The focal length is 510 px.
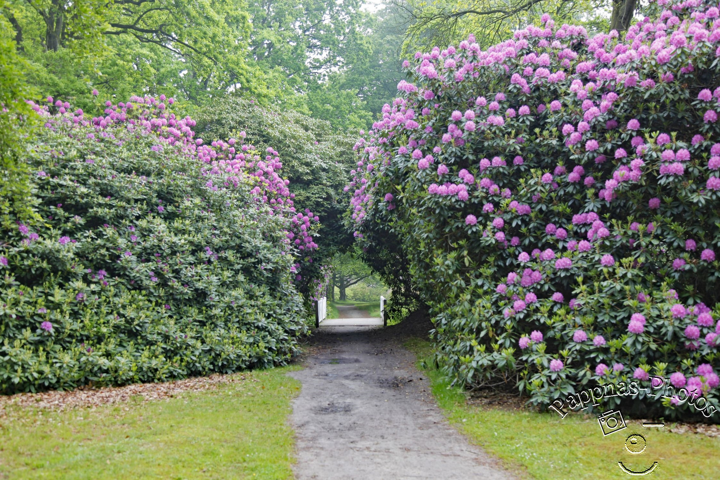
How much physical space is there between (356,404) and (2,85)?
5.78 meters

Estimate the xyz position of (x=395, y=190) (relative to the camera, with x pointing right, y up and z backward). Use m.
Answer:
(0.75, 1.03, -10.73)

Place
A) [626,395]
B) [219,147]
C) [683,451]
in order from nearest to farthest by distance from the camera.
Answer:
[683,451] < [626,395] < [219,147]

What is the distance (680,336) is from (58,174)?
9.68 meters

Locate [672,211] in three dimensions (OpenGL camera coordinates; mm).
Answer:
(3946, 362, -6457)

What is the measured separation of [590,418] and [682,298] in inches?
78.1

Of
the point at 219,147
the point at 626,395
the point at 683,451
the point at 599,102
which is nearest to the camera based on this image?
the point at 683,451

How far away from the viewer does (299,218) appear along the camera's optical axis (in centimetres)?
1438

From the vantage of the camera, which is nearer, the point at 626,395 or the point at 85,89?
the point at 626,395

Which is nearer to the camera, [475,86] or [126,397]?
[126,397]

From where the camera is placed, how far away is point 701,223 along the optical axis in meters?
6.31

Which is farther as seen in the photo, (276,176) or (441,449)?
(276,176)

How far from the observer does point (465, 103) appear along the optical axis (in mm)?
8625

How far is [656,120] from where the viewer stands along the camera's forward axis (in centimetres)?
700

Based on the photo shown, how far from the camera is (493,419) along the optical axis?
629cm

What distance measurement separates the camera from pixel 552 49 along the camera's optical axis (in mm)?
8508

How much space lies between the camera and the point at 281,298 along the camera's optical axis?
37.8ft

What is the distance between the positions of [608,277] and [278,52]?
24740 millimetres

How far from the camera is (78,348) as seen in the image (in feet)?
23.9

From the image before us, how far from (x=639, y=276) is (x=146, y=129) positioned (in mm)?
10156

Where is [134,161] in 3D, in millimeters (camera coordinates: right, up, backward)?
(-4426, 1547, -10023)

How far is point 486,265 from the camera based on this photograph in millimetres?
7805

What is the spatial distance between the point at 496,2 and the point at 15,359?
13.6 metres
